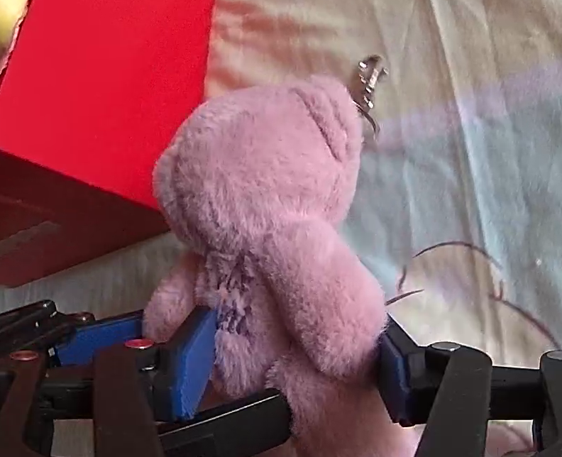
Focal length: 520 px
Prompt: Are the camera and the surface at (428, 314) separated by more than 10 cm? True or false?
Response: true

